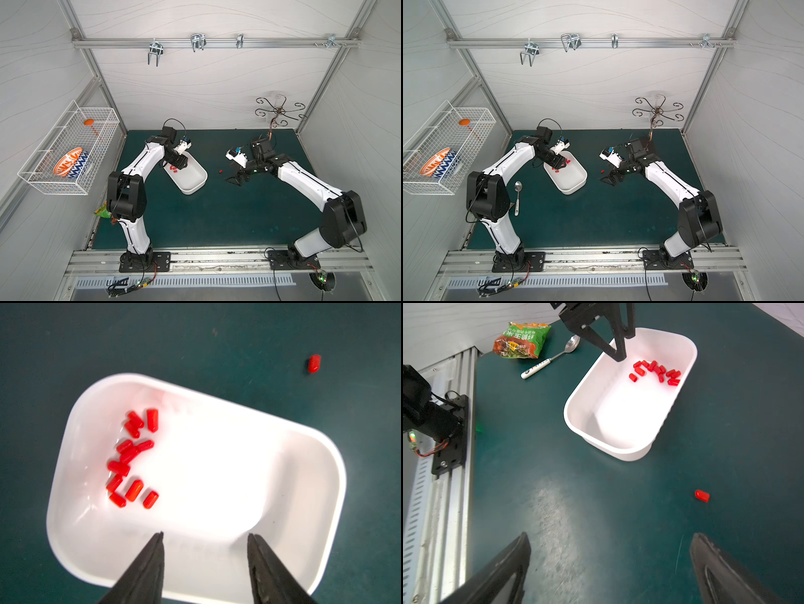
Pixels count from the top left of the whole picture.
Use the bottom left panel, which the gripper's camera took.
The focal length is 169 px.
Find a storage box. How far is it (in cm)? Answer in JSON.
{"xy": [308, 485], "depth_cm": 19.3}
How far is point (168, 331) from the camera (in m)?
0.193
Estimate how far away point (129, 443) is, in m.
0.191
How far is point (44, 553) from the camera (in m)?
0.192
